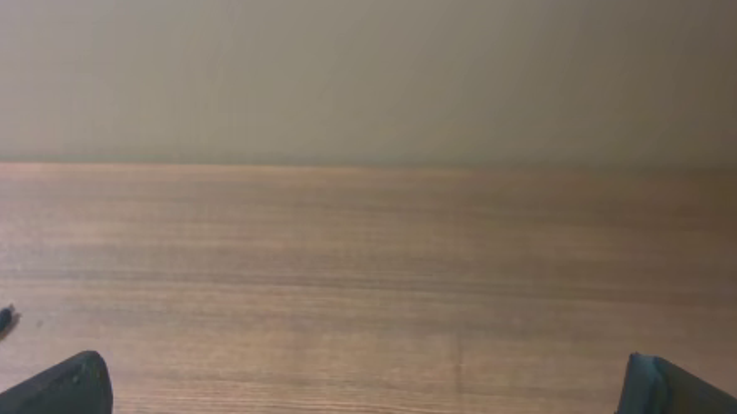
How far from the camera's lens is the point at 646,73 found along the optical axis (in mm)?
574

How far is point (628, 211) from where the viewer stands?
1.755 feet

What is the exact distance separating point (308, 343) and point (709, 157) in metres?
0.526

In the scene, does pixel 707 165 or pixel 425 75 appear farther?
pixel 707 165

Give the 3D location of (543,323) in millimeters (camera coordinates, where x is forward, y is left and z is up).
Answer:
(389, -125, -83)

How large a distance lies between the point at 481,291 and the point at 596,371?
4.00 inches

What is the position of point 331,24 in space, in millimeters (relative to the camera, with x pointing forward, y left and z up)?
(557, 38, 192)

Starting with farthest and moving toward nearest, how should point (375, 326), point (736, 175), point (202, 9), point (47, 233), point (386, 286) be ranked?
point (736, 175) > point (202, 9) > point (47, 233) > point (386, 286) > point (375, 326)

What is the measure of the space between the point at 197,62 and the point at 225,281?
10.77 inches

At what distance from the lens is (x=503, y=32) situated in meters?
0.556

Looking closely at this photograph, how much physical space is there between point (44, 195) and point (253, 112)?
233 millimetres

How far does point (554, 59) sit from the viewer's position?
0.569 metres

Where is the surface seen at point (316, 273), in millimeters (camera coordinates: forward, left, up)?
(442, 42, -54)

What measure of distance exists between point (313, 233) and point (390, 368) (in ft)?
0.586

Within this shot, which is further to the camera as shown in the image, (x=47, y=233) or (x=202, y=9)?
(x=202, y=9)

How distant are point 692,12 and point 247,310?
1.718 feet

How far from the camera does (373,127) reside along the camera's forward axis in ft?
2.012

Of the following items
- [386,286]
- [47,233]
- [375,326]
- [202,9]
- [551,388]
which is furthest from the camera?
[202,9]

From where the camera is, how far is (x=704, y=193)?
1.866ft

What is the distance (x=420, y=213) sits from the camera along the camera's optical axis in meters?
0.531

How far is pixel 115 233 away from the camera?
49.4cm

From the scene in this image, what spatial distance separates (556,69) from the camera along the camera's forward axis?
57.4 cm

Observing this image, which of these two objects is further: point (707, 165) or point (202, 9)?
point (707, 165)
